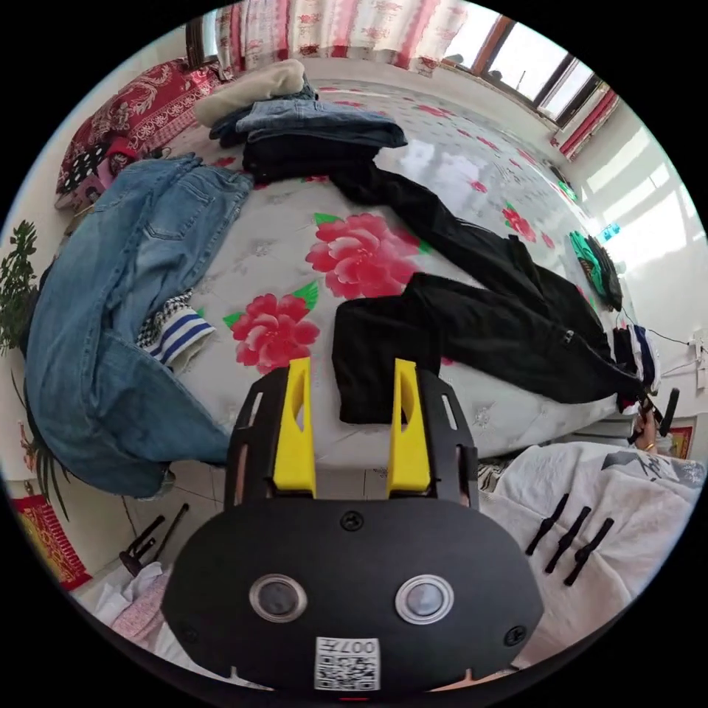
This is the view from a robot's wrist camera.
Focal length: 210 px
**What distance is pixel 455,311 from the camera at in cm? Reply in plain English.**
Relative to the camera, pixel 455,311 sits at a depth of 32.6 centimeters.

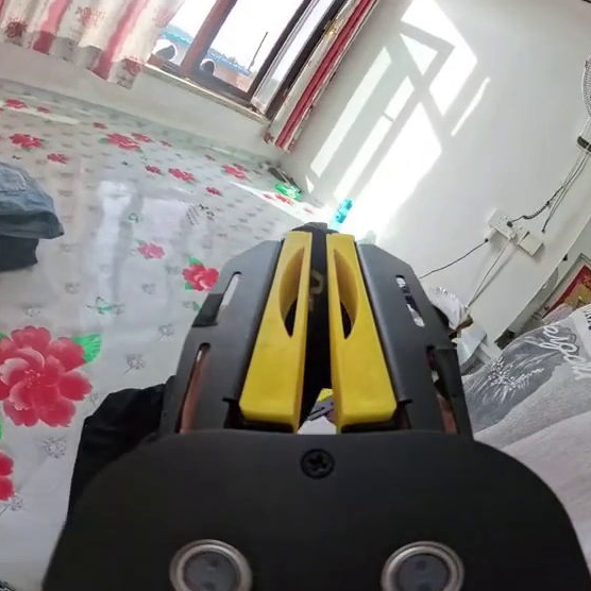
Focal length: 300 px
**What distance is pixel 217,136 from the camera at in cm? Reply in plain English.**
Relative to the camera, pixel 217,136 sits at a depth of 196.8 centimeters.

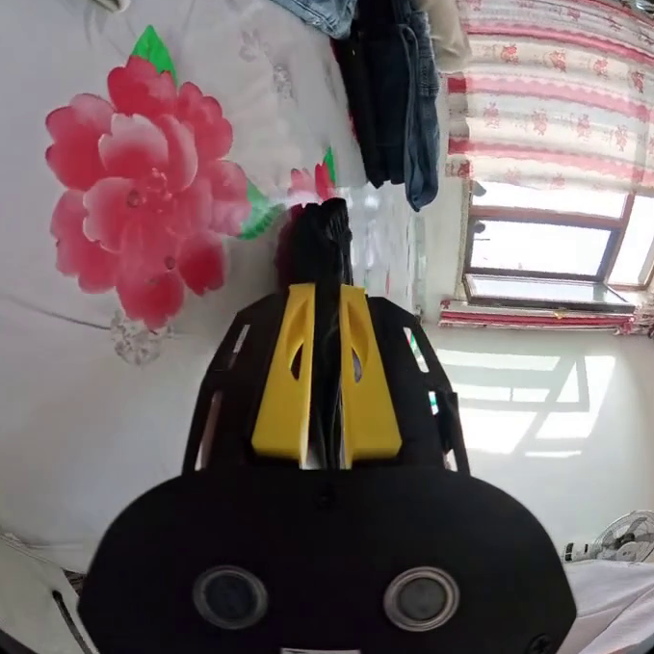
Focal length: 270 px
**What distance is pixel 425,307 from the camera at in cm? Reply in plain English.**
Relative to the camera, pixel 425,307 sits at a depth of 245.9 centimeters.

